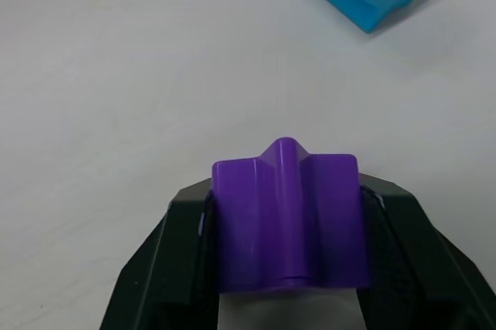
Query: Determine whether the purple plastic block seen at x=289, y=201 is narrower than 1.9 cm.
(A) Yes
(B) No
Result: B
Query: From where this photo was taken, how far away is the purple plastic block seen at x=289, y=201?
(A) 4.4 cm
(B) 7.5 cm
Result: B
